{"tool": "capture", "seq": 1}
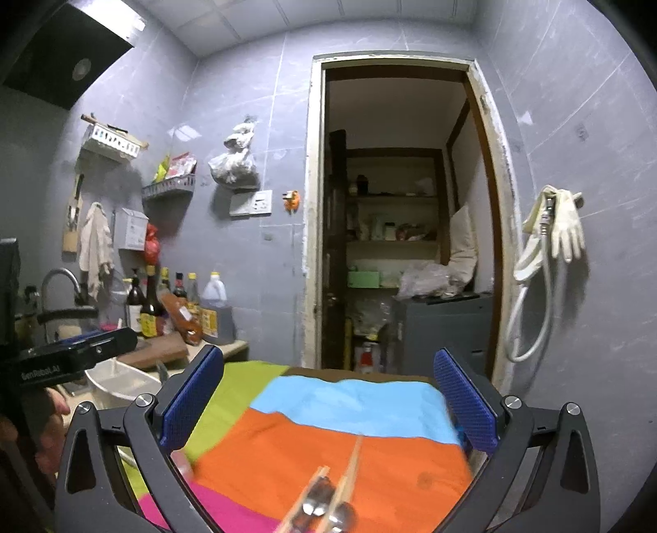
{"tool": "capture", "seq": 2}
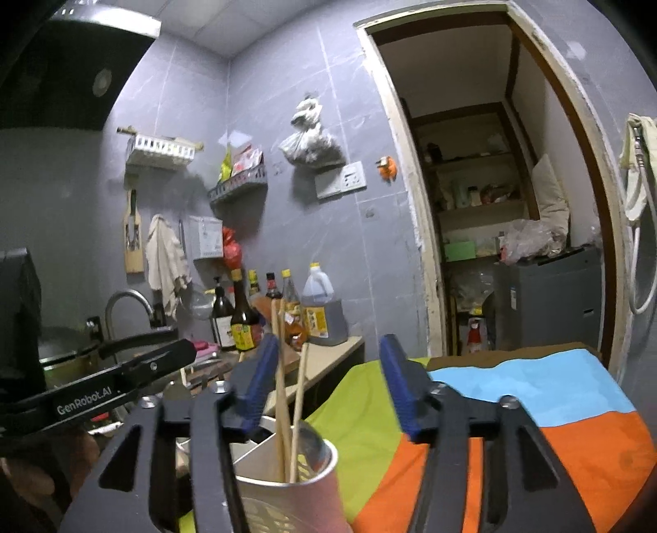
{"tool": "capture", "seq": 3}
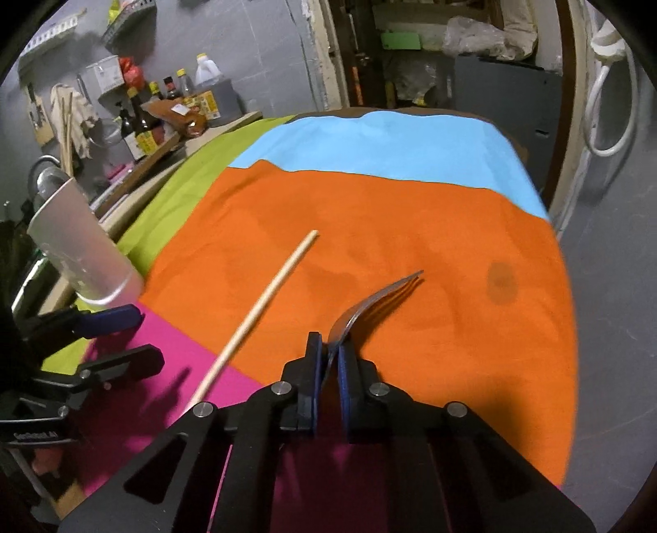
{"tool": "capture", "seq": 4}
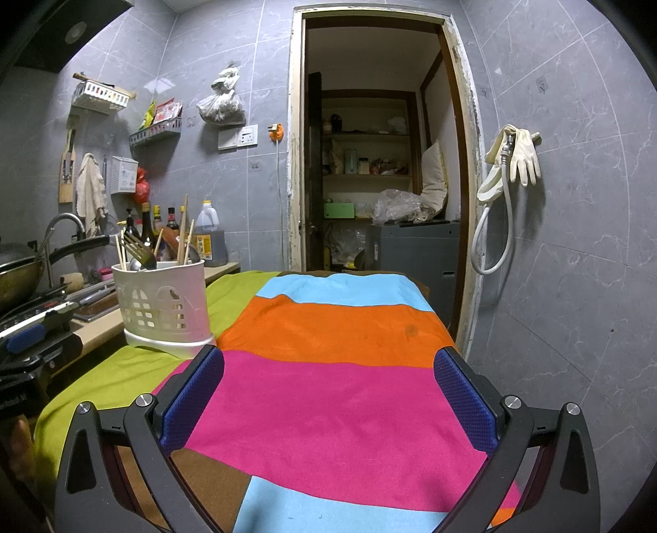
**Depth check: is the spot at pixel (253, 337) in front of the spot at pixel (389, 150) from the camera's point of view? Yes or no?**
Yes.

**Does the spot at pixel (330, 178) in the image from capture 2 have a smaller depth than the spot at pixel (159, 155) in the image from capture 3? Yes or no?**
No.

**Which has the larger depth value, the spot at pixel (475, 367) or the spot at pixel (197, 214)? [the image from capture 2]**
spot at pixel (197, 214)

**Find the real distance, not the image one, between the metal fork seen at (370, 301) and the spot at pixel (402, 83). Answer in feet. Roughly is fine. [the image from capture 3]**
6

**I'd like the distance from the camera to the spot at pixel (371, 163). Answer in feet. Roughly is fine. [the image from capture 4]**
7

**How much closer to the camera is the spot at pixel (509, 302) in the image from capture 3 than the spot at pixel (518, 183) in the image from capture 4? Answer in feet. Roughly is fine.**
2

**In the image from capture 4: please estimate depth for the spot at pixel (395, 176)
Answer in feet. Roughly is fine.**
7

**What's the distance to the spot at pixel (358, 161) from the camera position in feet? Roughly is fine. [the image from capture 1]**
7

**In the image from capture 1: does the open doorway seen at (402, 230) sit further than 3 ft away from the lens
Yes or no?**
Yes.

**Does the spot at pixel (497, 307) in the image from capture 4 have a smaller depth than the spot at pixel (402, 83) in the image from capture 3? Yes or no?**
Yes.

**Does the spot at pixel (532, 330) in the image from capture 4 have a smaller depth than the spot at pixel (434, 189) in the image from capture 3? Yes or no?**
No.

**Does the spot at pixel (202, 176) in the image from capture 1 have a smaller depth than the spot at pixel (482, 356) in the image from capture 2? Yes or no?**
No.

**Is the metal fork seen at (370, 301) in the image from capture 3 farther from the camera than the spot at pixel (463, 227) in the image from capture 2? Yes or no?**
No.

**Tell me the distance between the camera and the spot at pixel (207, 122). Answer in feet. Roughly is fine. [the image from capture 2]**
3

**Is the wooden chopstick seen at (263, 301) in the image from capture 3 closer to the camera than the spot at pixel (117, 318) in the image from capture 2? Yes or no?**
Yes.

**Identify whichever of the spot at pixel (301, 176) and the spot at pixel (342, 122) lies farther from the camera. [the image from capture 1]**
spot at pixel (342, 122)

